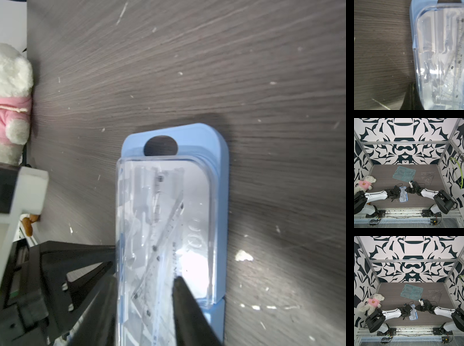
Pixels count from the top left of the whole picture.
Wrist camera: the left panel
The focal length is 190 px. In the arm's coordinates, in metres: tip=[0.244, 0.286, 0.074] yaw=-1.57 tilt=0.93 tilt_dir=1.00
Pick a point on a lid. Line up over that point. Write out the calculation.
Lid: pixel (195, 210)
Where the gripper would land: (201, 260)
Gap right in the picture ≈ -0.005 m
Gap up in the picture ≈ 0.029 m
Picture right, in the arm's axes = (cos(yaw), sin(yaw)) = (cos(-1.57), sin(-1.57)) = (0.001, -1.000)
Picture up, in the arm's axes = (-sin(yaw), cos(yaw)) = (1.000, 0.001)
Move = gap right * picture right + gap up * picture up = -0.005 * (0.001, -1.000) + 0.029 * (1.000, 0.001) = (0.029, 0.005) m
Goal = tip + move = (0.244, 0.286) + (0.029, 0.005) = (0.273, 0.291) m
Distance to move = sqrt(0.029^2 + 0.005^2) = 0.029 m
Already lined up (within 0.02 m)? 0.029 >= 0.02, so no
